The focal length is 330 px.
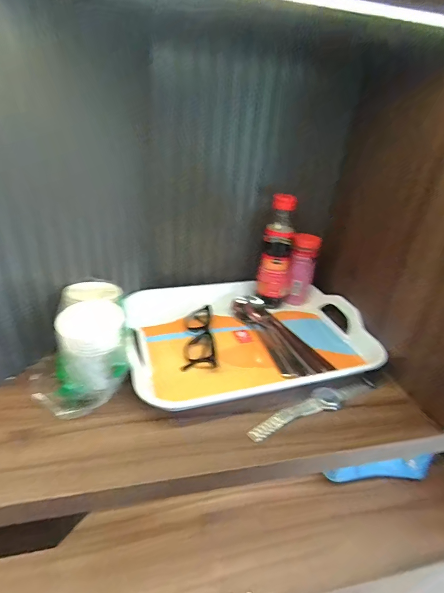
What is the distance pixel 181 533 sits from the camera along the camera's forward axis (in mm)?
664

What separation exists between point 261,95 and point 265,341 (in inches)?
14.65

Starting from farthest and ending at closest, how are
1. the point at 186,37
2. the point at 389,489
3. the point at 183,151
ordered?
the point at 389,489 > the point at 183,151 > the point at 186,37

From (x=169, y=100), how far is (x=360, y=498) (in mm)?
871

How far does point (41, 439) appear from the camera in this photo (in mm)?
360

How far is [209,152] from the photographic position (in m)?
0.529

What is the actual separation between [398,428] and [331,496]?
16.97 inches

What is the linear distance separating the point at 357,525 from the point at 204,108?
0.873 meters

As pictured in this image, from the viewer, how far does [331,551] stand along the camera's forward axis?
0.701 metres

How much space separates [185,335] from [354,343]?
0.903 feet

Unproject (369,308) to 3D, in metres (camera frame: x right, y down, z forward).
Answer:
(0.305, 0.025, 0.690)

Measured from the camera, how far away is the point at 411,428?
416 millimetres

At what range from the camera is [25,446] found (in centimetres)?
35.3

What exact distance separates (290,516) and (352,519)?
0.449ft

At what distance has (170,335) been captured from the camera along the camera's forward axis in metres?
0.524

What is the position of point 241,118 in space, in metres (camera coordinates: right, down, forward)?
(0.030, -0.273, 0.511)

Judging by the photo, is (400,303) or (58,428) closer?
(58,428)

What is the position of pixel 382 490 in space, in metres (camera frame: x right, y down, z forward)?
(0.363, 0.438, 0.751)

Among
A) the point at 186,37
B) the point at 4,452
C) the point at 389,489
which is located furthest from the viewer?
the point at 389,489

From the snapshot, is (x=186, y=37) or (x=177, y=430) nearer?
(x=177, y=430)

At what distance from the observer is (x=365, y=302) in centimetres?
69.0

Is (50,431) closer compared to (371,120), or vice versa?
(50,431)

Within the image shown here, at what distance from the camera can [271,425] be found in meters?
0.400
